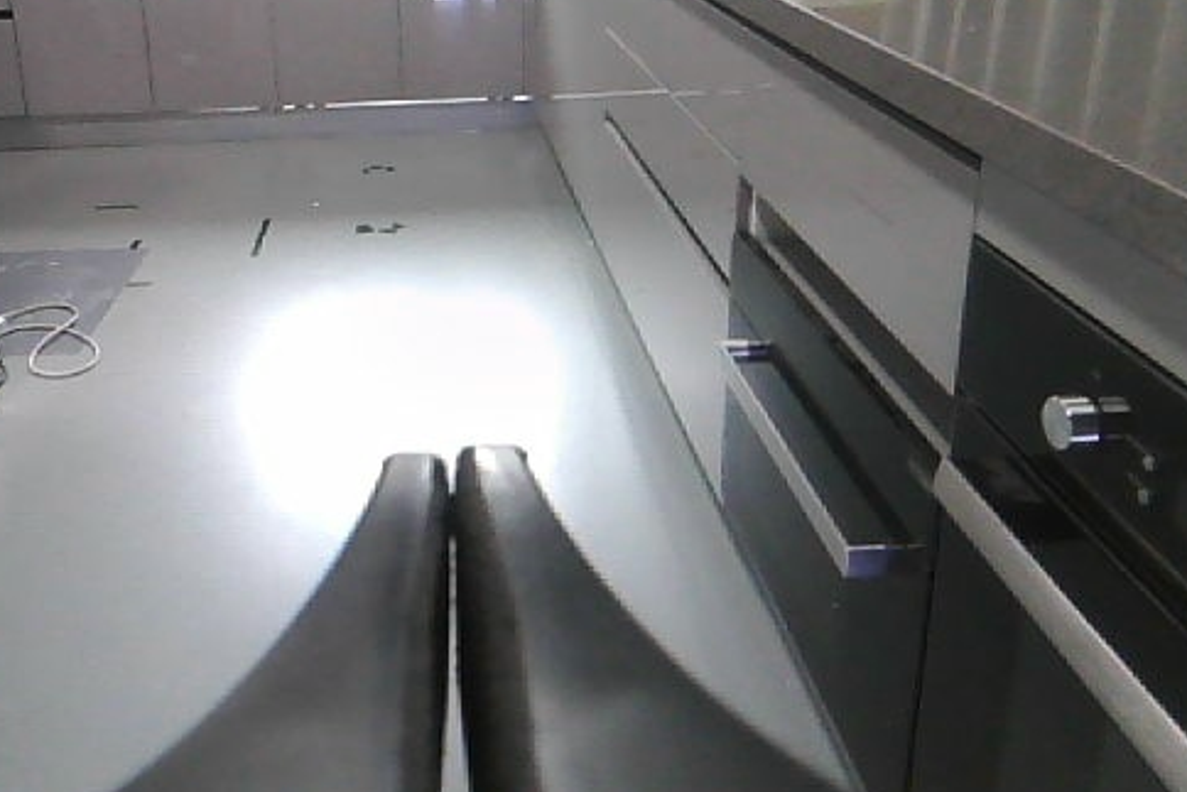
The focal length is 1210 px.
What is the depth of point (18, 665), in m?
1.513
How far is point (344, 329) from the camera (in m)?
2.488
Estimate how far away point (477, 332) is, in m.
2.450
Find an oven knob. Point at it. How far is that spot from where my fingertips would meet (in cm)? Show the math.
Where the fingertips would meet: pixel (449, 524), depth ≈ 12.0 cm
Oven knob: pixel (1077, 422), depth ≈ 69.8 cm
Ahead = object depth - fingertip depth = 69.8 - 12.0 = 57.8 cm
Right of the fingertips ≈ 36.0 cm
Down from the fingertips ≈ 8.5 cm
Distance = √(ahead² + right² + down²) = √(57.8² + 36.0² + 8.5²) = 68.6 cm
